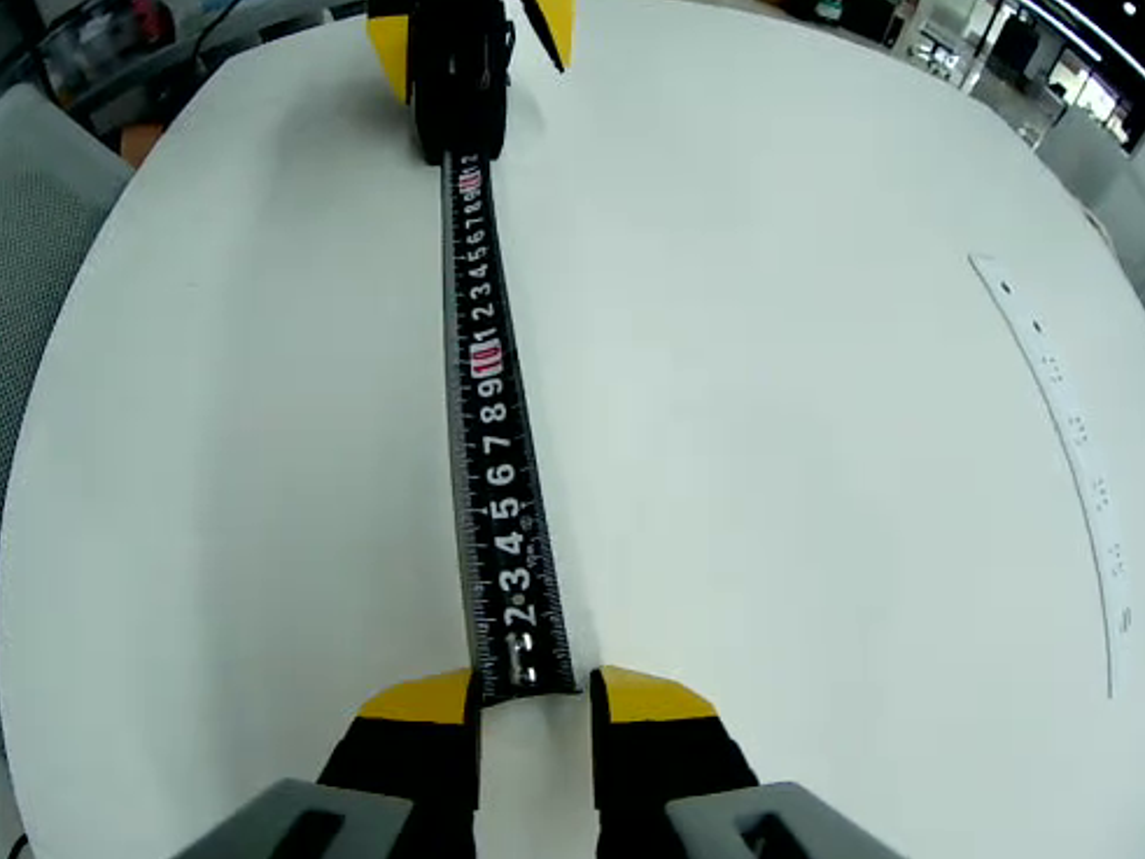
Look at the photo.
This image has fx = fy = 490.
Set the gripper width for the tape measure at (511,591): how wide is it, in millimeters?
24 millimeters
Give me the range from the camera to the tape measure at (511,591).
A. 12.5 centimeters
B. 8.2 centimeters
A
